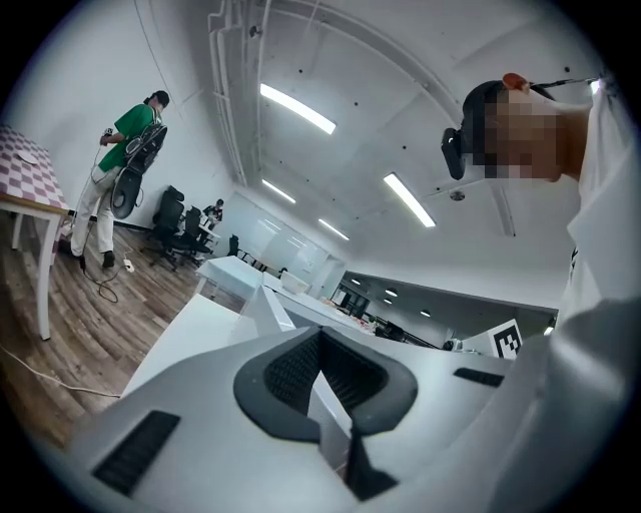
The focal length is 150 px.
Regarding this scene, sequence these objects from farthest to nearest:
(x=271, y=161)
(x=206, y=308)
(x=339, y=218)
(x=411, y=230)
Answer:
(x=339, y=218), (x=271, y=161), (x=411, y=230), (x=206, y=308)

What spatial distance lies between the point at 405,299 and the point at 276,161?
6812 millimetres

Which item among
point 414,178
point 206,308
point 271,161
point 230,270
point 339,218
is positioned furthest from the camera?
point 339,218

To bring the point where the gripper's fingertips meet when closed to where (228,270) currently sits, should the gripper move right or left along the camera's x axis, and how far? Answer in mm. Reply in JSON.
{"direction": "left", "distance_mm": 872}

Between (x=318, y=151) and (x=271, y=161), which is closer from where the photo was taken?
(x=318, y=151)

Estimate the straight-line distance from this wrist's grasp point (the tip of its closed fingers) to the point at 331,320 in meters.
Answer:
0.371

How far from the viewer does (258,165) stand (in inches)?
180.21

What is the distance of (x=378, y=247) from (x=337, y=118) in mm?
3915

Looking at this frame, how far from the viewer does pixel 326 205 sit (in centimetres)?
549.8

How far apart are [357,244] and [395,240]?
161.8 cm

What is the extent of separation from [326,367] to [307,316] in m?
0.342

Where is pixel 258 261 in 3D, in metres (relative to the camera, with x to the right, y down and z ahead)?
(-1.962, 0.257, 4.700)

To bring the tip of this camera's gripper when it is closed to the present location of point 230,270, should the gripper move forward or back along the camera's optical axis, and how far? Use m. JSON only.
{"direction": "forward", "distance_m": 1.266}

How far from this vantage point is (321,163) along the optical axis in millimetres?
3710

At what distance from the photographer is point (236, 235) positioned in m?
4.964

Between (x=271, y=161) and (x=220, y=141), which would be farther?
(x=271, y=161)

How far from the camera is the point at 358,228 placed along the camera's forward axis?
5709 millimetres

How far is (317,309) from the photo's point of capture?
1.560ft

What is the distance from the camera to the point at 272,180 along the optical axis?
5215 mm

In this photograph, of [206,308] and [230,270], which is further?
[230,270]

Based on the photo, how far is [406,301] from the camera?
5.185 metres

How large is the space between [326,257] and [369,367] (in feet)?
19.768

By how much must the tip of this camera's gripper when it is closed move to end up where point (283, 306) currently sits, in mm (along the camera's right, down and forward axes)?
(-105, 92, 284)

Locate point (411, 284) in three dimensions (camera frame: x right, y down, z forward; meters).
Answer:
(2.245, 0.760, 3.328)

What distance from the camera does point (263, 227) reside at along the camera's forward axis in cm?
534.6

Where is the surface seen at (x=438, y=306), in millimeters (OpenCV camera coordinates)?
(4404, 1970, 4588)

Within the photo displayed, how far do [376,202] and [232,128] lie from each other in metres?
3.936
